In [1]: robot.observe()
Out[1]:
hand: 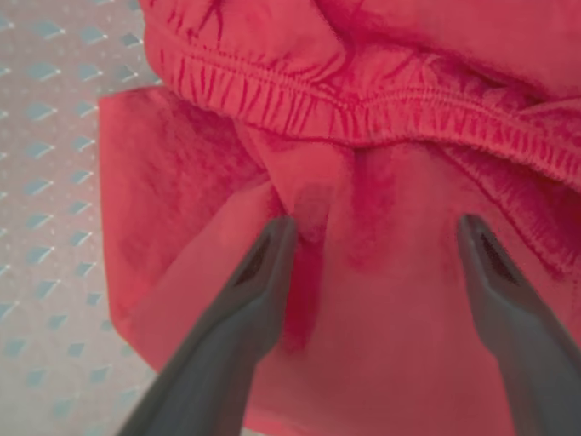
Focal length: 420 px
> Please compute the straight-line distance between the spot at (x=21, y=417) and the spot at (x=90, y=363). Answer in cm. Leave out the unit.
2.7
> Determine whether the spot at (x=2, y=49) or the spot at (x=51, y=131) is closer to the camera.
spot at (x=2, y=49)
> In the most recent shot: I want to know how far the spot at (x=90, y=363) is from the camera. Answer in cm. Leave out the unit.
17.1
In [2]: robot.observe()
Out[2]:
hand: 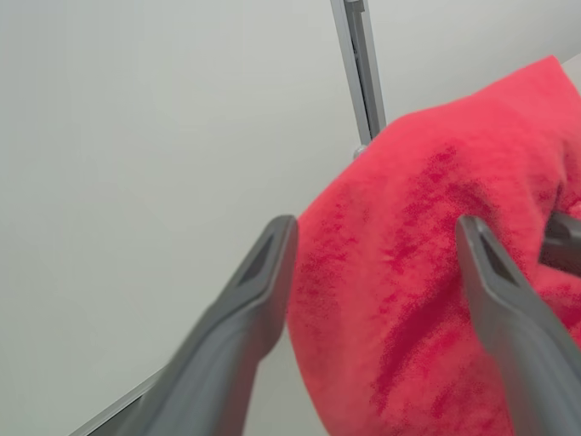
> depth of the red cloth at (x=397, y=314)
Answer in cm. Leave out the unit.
10.1
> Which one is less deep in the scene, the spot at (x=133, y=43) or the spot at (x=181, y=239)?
spot at (x=133, y=43)
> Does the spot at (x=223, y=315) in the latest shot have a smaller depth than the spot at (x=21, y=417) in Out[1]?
Yes
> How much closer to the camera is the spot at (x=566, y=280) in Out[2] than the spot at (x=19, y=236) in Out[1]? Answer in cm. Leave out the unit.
7.8
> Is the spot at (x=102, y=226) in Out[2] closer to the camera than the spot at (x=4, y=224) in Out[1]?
No
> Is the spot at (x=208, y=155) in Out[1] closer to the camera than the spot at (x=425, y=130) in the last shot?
No
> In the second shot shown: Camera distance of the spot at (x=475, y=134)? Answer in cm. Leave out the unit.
10.6
